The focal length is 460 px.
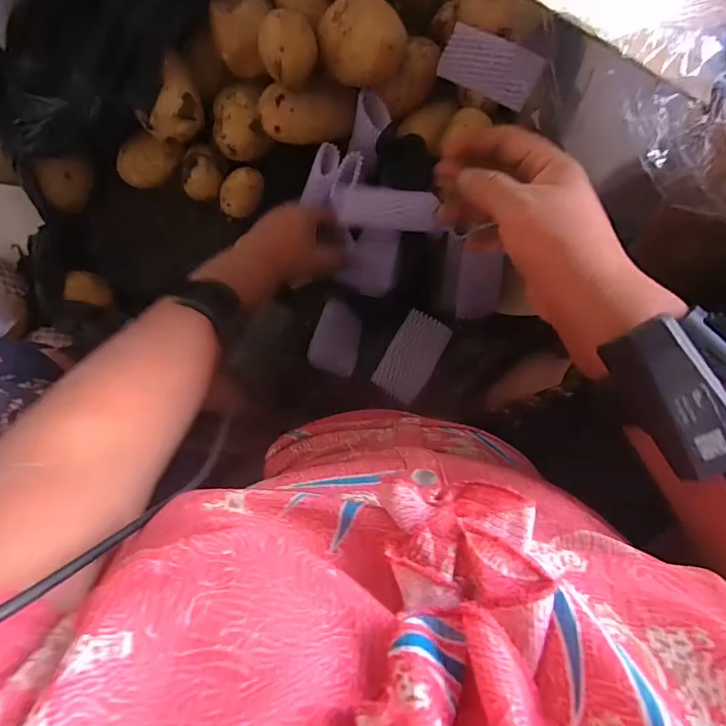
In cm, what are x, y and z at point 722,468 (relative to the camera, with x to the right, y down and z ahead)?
(15.2, 4.4, 20.1)

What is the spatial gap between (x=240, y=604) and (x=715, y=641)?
6.54 inches

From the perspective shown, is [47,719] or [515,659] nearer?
[47,719]

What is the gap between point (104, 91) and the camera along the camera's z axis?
51.3 centimetres

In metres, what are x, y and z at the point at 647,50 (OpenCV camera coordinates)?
(0.134, -0.148, 0.218)

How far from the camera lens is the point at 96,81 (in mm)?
504

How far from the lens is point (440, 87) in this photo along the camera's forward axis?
0.538 meters

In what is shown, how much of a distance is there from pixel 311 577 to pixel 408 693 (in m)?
0.052

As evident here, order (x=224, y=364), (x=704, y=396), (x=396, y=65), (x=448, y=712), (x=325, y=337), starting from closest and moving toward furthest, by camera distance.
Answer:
(x=448, y=712) → (x=704, y=396) → (x=224, y=364) → (x=396, y=65) → (x=325, y=337)

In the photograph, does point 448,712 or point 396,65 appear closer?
point 448,712

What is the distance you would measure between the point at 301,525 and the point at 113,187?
0.577m

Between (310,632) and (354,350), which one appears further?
(354,350)

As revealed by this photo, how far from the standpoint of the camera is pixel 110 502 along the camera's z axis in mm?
244

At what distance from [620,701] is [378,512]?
97 mm

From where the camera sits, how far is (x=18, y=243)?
0.632m

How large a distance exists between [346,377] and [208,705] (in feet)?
1.370

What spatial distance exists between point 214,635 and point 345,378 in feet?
1.309

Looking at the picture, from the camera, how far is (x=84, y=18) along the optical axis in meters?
0.469

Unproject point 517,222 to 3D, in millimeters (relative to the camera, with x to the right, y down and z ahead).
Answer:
(85, -78, 257)

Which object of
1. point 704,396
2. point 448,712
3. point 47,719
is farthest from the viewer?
point 704,396

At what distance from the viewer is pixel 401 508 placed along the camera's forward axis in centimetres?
19.3

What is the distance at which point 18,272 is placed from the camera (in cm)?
64.1

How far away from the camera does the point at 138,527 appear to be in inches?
8.24
